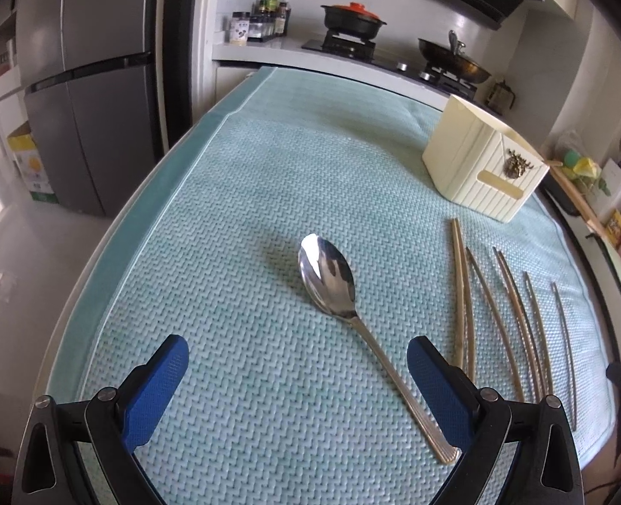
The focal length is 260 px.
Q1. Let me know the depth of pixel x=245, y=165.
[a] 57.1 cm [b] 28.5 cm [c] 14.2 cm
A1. b

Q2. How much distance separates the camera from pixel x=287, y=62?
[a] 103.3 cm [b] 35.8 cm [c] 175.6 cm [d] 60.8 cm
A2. d

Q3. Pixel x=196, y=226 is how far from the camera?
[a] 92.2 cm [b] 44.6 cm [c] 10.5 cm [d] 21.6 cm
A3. d

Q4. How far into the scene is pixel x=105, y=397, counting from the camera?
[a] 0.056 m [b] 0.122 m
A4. a

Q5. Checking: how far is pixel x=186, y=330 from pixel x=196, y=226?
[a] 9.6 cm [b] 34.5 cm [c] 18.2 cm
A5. a

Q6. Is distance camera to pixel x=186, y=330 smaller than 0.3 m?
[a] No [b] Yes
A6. b

